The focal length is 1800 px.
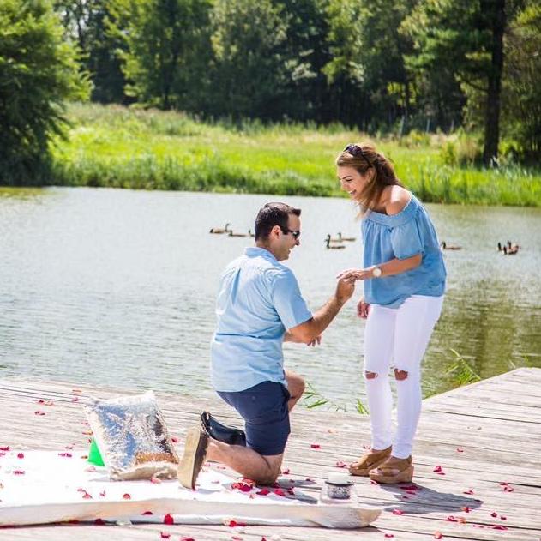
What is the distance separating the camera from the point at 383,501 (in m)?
7.96

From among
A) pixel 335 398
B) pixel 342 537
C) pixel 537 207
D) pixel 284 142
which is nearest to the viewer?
pixel 342 537

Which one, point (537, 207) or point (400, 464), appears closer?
point (400, 464)

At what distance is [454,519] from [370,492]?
27.8 inches

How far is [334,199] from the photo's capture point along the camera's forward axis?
5006 cm

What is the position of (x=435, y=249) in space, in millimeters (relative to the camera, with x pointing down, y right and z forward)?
(-97, 779, 8509)

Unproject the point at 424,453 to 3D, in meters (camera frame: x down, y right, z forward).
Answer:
(0.99, 0.83, 9.72)

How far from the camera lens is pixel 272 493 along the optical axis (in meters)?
7.71

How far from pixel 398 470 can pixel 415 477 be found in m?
0.31

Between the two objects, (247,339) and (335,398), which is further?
(335,398)

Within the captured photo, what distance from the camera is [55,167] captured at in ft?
174

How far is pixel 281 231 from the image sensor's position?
8.11 meters

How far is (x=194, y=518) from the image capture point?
280 inches

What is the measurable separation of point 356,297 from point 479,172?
26.6 meters

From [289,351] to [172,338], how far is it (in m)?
1.54

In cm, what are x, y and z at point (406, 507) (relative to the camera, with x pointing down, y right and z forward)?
(103, 59, 781)

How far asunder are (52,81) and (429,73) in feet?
74.0

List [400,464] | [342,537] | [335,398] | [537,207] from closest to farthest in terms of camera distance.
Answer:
[342,537] < [400,464] < [335,398] < [537,207]

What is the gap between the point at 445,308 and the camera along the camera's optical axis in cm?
2382

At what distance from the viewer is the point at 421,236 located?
27.4ft

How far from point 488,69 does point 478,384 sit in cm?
4415

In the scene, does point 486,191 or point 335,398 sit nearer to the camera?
point 335,398

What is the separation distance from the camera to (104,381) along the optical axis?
50.5 feet
